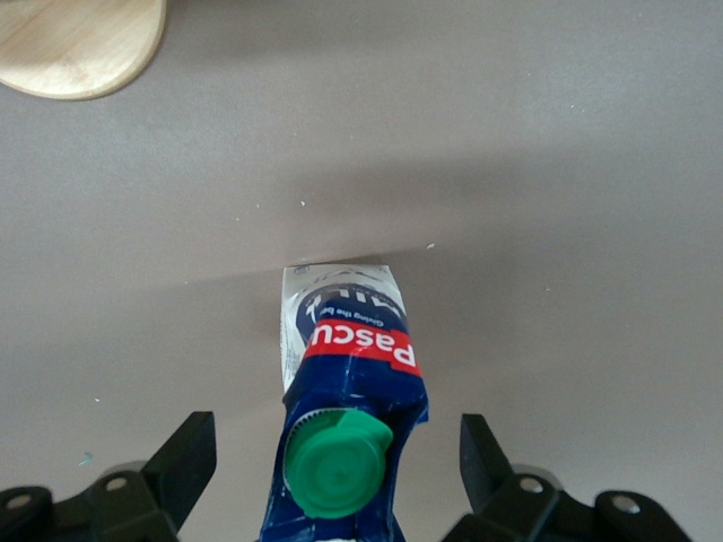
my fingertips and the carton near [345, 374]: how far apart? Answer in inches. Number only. 1.4
